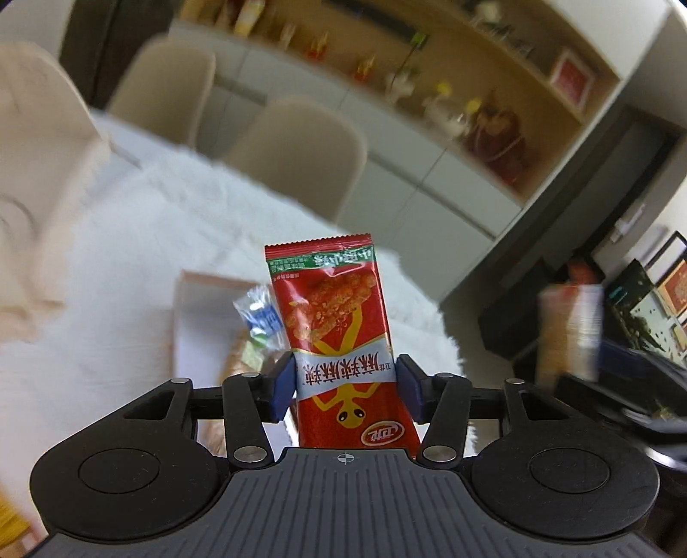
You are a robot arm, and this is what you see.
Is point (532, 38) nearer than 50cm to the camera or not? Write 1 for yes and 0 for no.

0

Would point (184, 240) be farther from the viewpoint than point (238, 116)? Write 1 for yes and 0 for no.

0

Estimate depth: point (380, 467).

5.8cm

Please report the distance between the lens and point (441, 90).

111.0cm

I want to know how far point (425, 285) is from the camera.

143.4cm

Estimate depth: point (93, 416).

19.6cm

